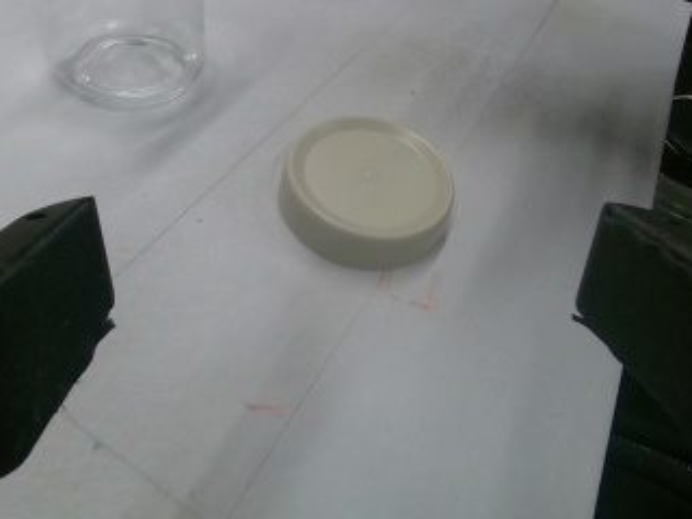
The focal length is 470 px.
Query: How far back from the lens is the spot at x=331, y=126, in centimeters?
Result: Roughly 24cm.
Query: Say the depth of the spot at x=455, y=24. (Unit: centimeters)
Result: It's about 36cm away.
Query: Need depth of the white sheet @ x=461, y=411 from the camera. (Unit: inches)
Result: Approximately 7in.
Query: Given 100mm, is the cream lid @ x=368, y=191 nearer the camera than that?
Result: no
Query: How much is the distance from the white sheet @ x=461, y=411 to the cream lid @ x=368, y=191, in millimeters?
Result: It comes to 102mm.
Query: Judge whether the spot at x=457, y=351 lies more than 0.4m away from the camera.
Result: no
